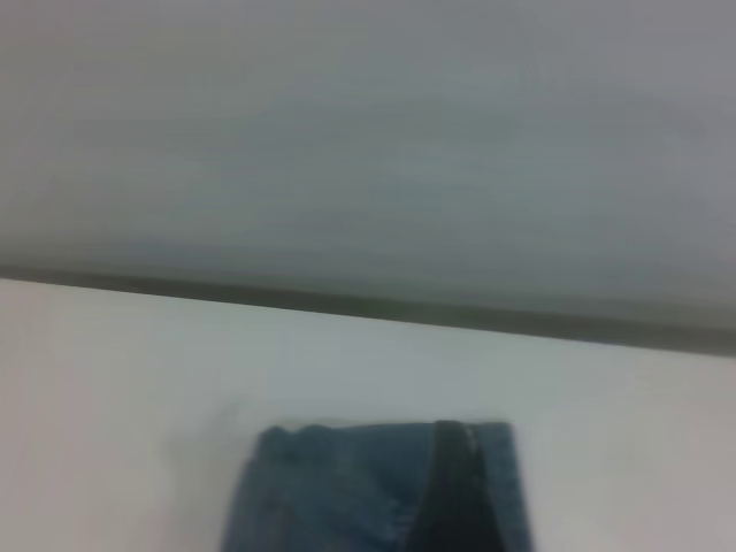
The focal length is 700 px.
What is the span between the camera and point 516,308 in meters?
0.744

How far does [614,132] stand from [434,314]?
0.337 meters

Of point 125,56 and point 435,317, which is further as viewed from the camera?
point 435,317

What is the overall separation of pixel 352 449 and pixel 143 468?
215mm

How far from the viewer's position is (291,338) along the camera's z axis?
0.721 meters

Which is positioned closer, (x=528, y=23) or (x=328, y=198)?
(x=528, y=23)

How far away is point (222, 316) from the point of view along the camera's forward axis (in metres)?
0.753

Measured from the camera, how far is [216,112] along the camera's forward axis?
0.563m

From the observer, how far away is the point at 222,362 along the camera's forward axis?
726 mm

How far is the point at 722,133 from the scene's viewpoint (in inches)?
18.54

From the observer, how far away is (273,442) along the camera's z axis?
0.656 meters

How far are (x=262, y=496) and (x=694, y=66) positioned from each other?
47.4 centimetres

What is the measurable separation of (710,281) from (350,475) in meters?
0.362

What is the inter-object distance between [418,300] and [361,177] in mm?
218

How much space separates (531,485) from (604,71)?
404mm

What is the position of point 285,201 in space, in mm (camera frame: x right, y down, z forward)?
(-71, -76, 656)

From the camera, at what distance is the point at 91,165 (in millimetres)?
671

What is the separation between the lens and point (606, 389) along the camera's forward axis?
622 millimetres

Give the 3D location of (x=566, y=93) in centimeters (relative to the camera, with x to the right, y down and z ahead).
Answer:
(13.6, -12.6, 46.9)

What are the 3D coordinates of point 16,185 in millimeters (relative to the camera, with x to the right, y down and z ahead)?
(-360, -101, 737)

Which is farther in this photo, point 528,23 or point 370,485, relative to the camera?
point 370,485
